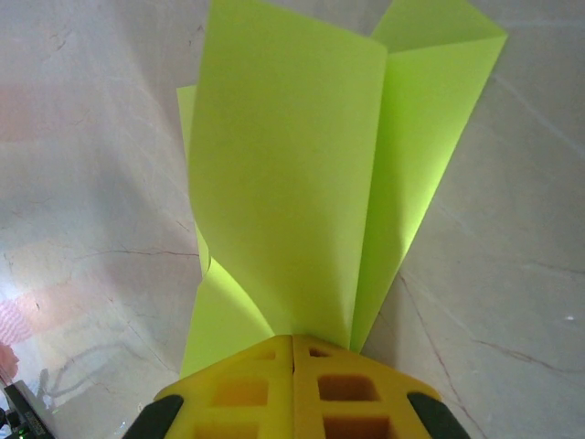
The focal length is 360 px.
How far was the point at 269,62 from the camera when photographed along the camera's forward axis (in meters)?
0.072

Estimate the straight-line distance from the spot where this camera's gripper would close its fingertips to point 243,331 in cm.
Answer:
1.9

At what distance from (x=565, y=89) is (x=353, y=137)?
0.031 meters

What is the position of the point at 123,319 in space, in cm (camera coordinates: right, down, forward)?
(-7.5, 4.5, 16.3)

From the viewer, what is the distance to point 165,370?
0.150 metres

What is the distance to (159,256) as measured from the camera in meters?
0.127

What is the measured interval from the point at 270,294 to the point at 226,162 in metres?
0.035

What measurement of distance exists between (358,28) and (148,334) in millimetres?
140

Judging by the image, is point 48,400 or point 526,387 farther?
point 48,400

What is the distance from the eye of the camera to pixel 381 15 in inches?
2.33

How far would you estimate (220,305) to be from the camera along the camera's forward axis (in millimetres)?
109

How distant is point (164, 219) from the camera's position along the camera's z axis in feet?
0.389

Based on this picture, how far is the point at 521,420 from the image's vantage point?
0.206ft

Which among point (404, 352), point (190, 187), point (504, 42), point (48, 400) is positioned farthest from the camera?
point (48, 400)

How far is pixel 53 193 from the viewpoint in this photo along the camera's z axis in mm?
177

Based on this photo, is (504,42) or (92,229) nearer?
(504,42)

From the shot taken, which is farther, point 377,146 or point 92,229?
point 92,229

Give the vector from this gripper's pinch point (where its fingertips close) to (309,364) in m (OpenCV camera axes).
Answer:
(0.003, -0.005, -0.019)

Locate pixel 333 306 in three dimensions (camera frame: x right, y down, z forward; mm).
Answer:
(10, 19, 78)

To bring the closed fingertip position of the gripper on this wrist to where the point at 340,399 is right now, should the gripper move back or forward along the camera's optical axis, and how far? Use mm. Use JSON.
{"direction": "back", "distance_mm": 20}

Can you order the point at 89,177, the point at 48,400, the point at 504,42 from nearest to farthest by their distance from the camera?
1. the point at 504,42
2. the point at 89,177
3. the point at 48,400

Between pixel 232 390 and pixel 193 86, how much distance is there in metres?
0.073

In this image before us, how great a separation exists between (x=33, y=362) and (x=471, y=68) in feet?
1.345

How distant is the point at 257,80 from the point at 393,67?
0.095ft

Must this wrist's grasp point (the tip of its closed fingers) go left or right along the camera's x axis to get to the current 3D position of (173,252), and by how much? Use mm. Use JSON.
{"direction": "left", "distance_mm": 40}

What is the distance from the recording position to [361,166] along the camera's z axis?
6.5 cm

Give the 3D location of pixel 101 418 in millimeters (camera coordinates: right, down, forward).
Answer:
(-122, 129, 233)
